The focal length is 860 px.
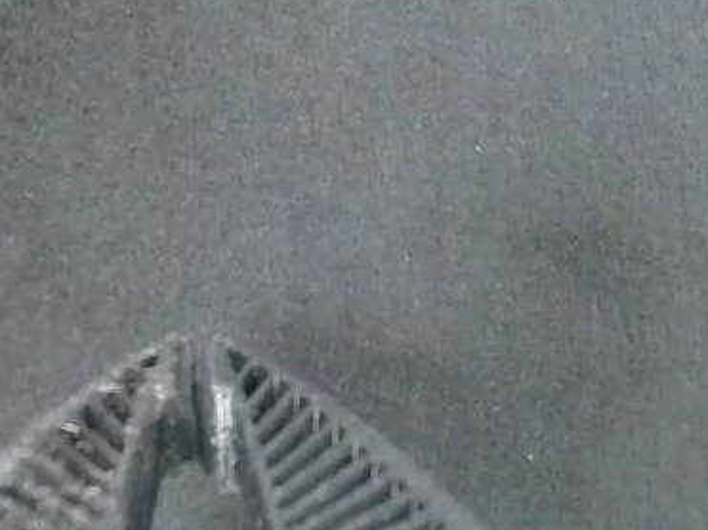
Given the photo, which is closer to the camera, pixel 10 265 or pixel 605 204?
pixel 10 265

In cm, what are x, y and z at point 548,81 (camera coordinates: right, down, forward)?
(4.7, -4.5, 21.5)

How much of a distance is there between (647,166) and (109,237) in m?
0.13

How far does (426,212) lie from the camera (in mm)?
194

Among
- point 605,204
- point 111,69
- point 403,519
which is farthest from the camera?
point 605,204

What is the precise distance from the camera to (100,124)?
6.94 inches

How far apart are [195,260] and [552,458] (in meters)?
0.09

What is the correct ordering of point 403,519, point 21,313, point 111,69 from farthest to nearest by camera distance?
1. point 111,69
2. point 21,313
3. point 403,519

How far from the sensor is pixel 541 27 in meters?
0.22

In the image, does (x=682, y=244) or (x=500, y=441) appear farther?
(x=682, y=244)

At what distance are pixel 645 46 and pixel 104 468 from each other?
181 millimetres

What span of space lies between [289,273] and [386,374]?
1.15 inches

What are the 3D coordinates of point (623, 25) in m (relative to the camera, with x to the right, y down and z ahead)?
(0.069, -0.061, 0.227)

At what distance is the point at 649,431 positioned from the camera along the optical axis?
196 mm

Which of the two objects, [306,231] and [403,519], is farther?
[306,231]

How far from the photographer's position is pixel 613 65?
0.730 ft

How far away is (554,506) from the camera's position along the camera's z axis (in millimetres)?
184

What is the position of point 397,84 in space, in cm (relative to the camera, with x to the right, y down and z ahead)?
(1.0, -4.2, 20.2)

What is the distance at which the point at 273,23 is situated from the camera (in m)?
0.20

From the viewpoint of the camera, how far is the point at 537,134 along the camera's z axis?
0.687 feet

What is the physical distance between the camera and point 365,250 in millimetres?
187

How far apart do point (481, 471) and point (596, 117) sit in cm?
9.3

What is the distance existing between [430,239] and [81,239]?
0.07 meters
